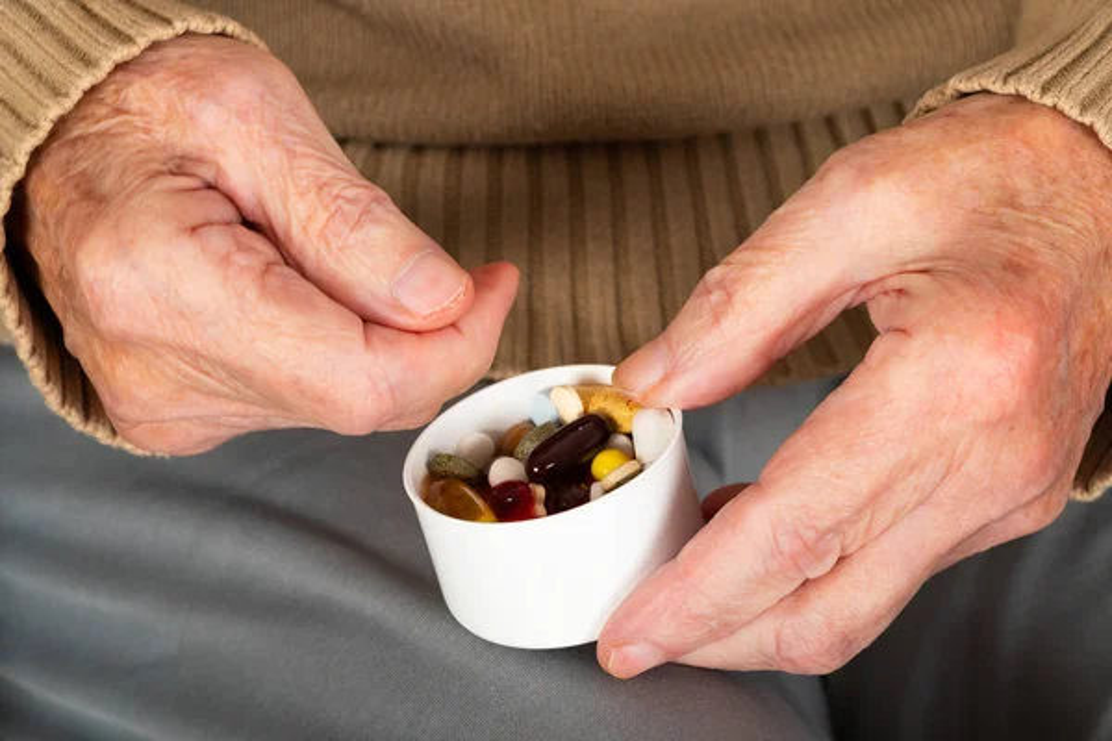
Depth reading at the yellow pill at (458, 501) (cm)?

42.0cm

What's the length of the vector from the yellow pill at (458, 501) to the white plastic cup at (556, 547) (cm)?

2.8cm

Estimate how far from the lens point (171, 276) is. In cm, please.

41.5cm

